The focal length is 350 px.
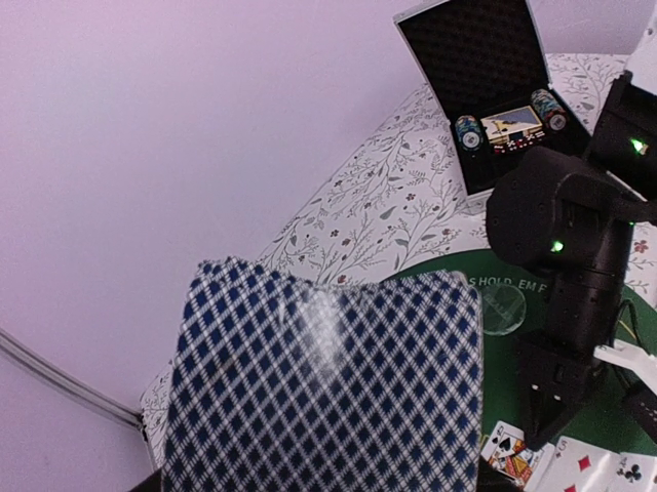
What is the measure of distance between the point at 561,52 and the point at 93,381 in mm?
1230

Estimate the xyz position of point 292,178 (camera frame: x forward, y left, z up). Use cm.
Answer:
(68.7, 6.7, 12.5)

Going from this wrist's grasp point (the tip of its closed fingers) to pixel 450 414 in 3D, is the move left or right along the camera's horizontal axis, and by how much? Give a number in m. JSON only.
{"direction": "right", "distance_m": 0.023}

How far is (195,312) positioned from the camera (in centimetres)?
6.7

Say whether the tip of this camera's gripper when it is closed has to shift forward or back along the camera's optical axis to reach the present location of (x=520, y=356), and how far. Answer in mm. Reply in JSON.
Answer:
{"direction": "forward", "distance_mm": 121}

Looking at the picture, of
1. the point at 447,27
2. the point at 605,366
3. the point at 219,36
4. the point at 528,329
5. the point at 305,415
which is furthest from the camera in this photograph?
the point at 219,36

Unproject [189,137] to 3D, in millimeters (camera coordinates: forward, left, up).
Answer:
(552, 234, 178)

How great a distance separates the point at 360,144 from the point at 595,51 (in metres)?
0.601

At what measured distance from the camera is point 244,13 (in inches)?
21.15

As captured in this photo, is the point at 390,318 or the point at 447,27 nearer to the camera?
the point at 390,318

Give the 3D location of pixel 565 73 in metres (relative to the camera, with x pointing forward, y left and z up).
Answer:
(0.518, -0.467, 0.329)

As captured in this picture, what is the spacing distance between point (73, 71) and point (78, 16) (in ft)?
0.310

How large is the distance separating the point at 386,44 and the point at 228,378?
840 mm

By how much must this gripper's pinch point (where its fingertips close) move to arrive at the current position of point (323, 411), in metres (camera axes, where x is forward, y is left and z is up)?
(-0.032, 0.001, 0.019)

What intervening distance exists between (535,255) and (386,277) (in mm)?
302

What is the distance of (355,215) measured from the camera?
23.31 inches

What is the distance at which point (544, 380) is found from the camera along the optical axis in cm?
19.9

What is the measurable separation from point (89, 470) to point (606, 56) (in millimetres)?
1187

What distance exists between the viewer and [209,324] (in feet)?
0.218

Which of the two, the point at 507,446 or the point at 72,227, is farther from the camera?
the point at 72,227

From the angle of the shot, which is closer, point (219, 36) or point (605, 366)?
point (605, 366)

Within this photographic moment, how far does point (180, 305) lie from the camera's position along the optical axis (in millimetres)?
617

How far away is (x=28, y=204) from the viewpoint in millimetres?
418

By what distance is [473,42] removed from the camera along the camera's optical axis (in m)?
0.440

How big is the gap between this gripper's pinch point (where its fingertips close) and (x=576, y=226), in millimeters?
169

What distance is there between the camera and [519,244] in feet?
0.584

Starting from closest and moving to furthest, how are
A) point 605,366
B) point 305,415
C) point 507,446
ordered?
point 305,415
point 605,366
point 507,446
